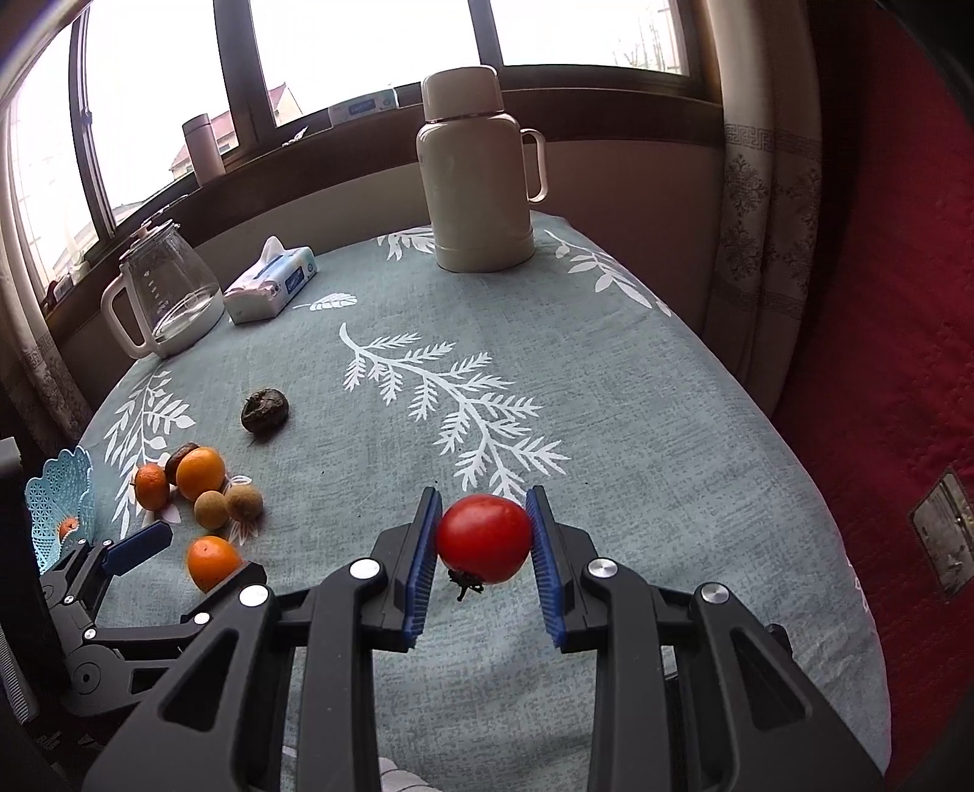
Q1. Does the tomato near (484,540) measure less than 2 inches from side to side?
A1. yes

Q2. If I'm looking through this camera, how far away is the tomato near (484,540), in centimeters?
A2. around 9.8 centimeters

